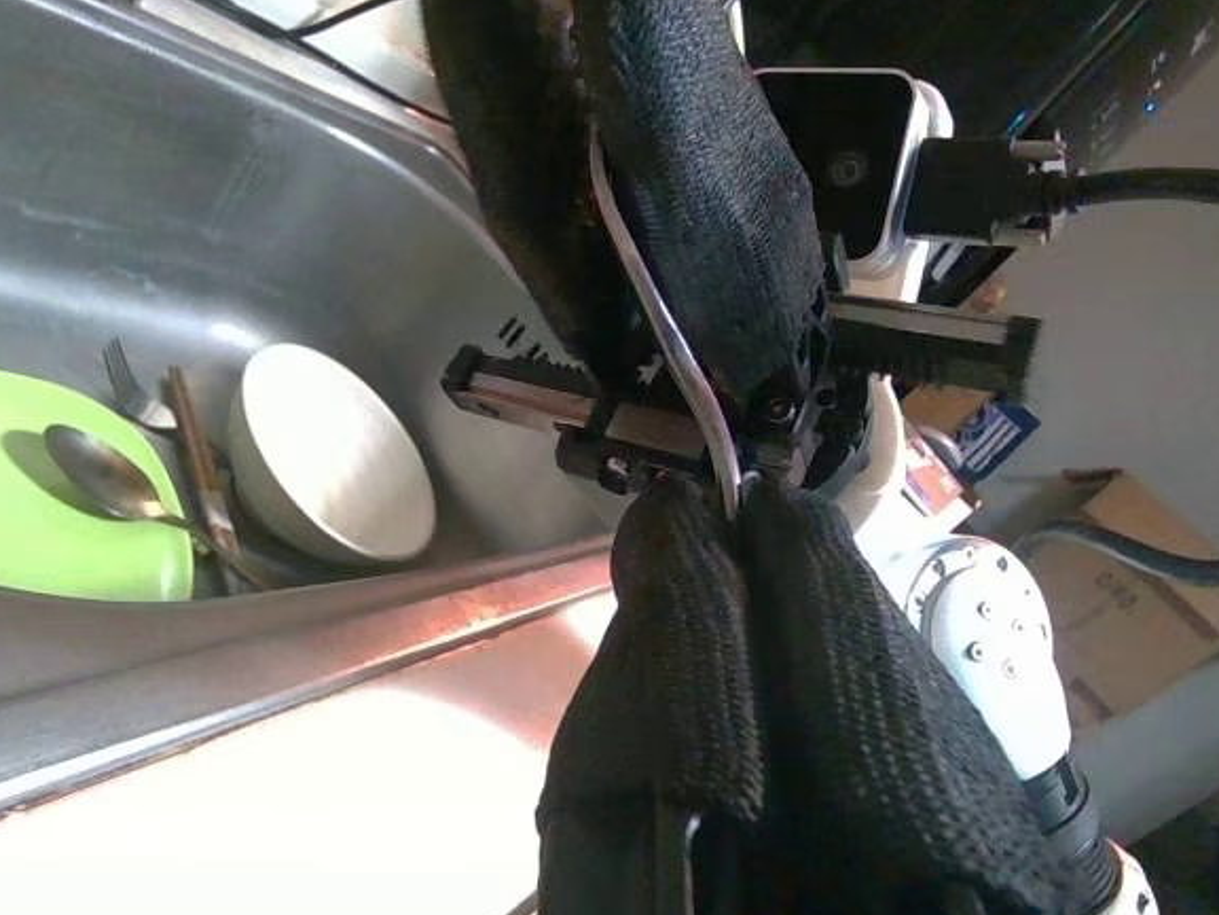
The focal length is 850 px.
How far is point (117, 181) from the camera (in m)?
0.50
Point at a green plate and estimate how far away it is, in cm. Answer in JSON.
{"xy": [20, 507], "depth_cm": 39.0}
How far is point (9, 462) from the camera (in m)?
0.40
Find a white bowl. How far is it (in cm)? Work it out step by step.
Pixel: (333, 456)
Endpoints: (239, 379), (415, 556)
Apparent size = √((415 − 239)² + (556 − 379)²) = 250 px
Physical size ≈ 15.5 cm
Depth = focal length × physical size ÷ apparent size = 850 × 15.5 ÷ 250 = 52.7 cm
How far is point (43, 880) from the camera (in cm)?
15.0
